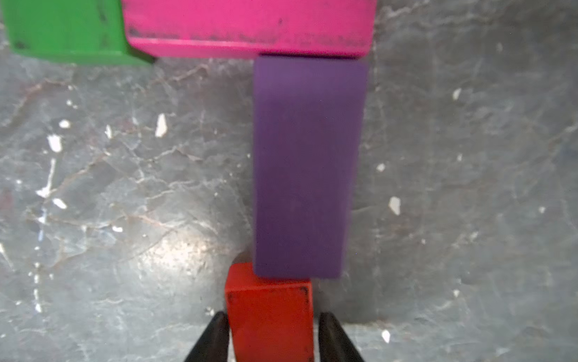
How far is the green block located at (62, 14) from where the picture was taken? Report lengths in cm. Answer in a sentence. From the lens, the green block located at (62, 14) is about 5.4 centimeters away.
depth from camera for the pink block located at (245, 11)
Report lengths in cm. Answer in a sentence. The estimated depth of the pink block located at (245, 11) from the camera is 5.6 centimeters.
Can you tell how far the red block located at (269, 333) is from the camera? Report lengths in cm. Answer in a sentence. The camera sees the red block located at (269, 333) at a depth of 8.2 centimeters.
What's the range from the camera to the purple block located at (303, 166)? Report lengths in cm. Answer in a sentence. Relative to the camera, the purple block located at (303, 166) sits at a depth of 6.7 centimeters.
Which one is less deep in the scene, the surface at (468, 341) or the surface at (423, 174)? Answer in a sentence. Of the surface at (468, 341) and the surface at (423, 174), the camera is closer to the surface at (423, 174).
